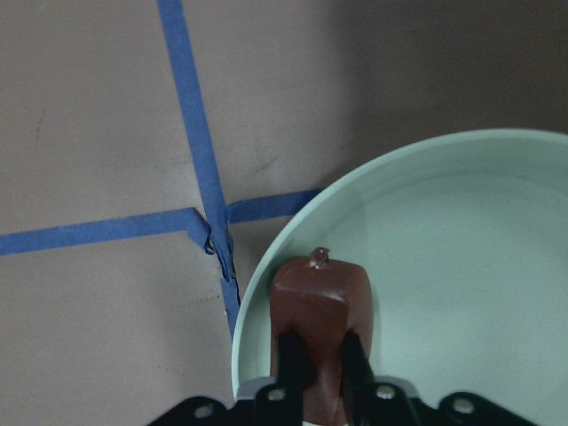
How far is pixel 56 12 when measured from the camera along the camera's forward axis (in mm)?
176

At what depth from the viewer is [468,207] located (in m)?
0.18

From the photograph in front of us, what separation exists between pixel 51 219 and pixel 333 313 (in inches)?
5.80

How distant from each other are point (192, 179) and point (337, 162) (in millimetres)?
68

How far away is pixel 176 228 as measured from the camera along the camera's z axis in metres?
0.20

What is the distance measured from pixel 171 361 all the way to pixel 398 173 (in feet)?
0.50

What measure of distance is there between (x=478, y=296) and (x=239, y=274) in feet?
0.37

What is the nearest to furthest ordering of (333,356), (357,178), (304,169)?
(333,356) → (357,178) → (304,169)

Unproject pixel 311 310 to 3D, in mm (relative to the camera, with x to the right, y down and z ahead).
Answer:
(7, 35, 148)

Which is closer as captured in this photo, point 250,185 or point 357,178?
point 357,178

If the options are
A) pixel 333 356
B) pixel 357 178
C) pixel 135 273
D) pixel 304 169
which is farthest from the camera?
pixel 135 273

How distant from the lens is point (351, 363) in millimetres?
130

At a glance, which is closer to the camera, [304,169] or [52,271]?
[304,169]

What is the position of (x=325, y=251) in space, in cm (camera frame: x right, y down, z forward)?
(1.3, 1.5, 15.5)

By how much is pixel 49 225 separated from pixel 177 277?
68mm

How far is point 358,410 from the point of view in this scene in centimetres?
10.8

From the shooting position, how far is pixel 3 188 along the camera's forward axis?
0.20 m

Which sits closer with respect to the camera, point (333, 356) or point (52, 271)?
point (333, 356)

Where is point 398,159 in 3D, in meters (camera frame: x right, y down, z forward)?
(0.043, -0.021, 0.165)

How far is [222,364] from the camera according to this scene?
21.9cm

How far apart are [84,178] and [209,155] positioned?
0.203ft

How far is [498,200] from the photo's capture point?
0.18 m

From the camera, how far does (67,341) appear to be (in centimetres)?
22.2
